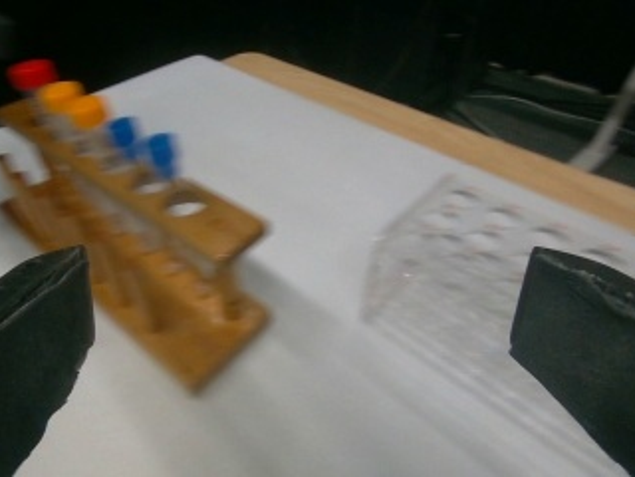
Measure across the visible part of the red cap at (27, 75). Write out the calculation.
Physical size ~ 2.7 cm
Edge pixels: (10, 81), (53, 67)
Apparent size = sqrt((53 - 10)**2 + (81 - 67)**2) = 45 px
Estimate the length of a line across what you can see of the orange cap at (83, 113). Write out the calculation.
Physical size ~ 1.8 cm
Edge pixels: (72, 117), (104, 106)
Apparent size = sqrt((104 - 72)**2 + (117 - 106)**2) = 34 px
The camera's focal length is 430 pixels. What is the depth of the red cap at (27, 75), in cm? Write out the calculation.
Distance = focal length * physical size / apparent size = 430 * 2.7 / 45 = 25.8 cm
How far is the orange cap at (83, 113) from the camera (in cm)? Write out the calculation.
Distance = focal length * physical size / apparent size = 430 * 1.8 / 34 = 22.8 cm
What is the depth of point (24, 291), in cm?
6.8
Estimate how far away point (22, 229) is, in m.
0.33
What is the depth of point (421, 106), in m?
1.61
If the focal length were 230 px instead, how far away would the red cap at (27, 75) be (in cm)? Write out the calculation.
Distance = focal length * physical size / apparent size = 230 * 2.7 / 45 = 13.8 cm
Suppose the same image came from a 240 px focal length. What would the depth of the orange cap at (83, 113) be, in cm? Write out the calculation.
Distance = focal length * physical size / apparent size = 240 * 1.8 / 34 = 12.7 cm
